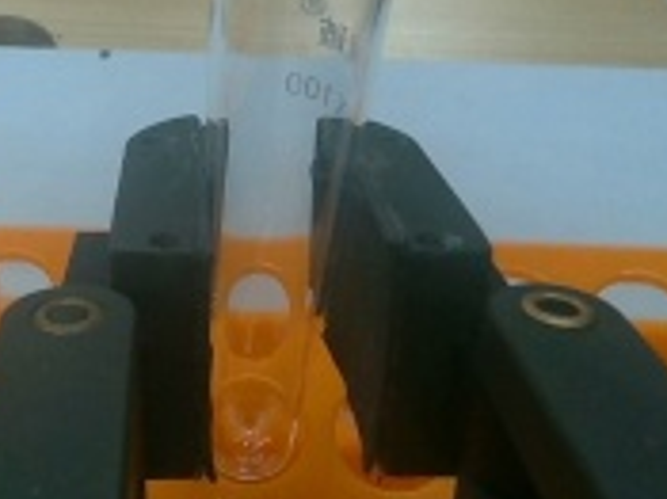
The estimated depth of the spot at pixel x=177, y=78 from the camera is 25.2 centimetres.
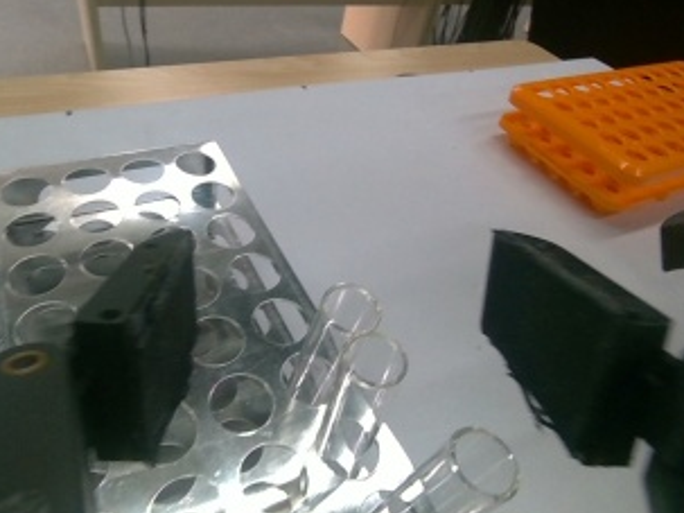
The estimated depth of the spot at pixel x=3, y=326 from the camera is 14.2 centimetres.
